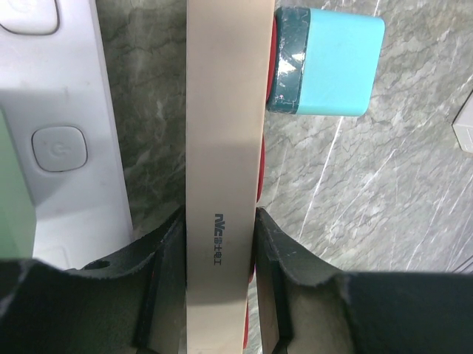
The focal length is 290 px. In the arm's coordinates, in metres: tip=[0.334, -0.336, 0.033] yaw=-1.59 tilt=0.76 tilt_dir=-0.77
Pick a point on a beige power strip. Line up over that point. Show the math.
Beige power strip: at (229, 32)
Spot straight below the gripper: (204, 197)
Error right in the picture ≈ -0.014 m (measured parallel to the ground, though from here the point appears right of the landing spot)
Error up in the picture ≈ 0.081 m
Picture right, in the arm's axes = (cos(yaw), sin(yaw)) = (cos(-1.59), sin(-1.59)) = (-0.019, -1.000)
Picture up, in the arm's axes = (-sin(yaw), cos(yaw)) = (1.000, -0.019)
Move = error right · picture right + error up · picture up = -0.014 · (-0.019, -1.000) + 0.081 · (1.000, -0.019) = (0.081, 0.012) m
Goal = tip + move = (0.334, -0.336) + (0.081, 0.012) = (0.415, -0.324) m
Distance to move = √(0.081² + 0.012²) = 0.082 m
Already lined up (within 0.02 m)? 0.082 ≥ 0.02, so no
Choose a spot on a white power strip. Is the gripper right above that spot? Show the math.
White power strip: at (55, 90)
Spot straight below the gripper: (204, 197)
Error right in the picture ≈ -0.064 m
Error up in the picture ≈ 0.063 m
Picture right, in the arm's axes = (cos(yaw), sin(yaw)) = (cos(-1.59), sin(-1.59)) = (-0.019, -1.000)
Picture up, in the arm's axes = (-sin(yaw), cos(yaw)) = (1.000, -0.019)
Move = error right · picture right + error up · picture up = -0.064 · (-0.019, -1.000) + 0.063 · (1.000, -0.019) = (0.064, 0.063) m
Goal = tip + move = (0.334, -0.336) + (0.064, 0.063) = (0.398, -0.273) m
Distance to move = √(0.064² + 0.063²) = 0.090 m
Lined up (within 0.02 m)? 0.090 ≥ 0.02, so no
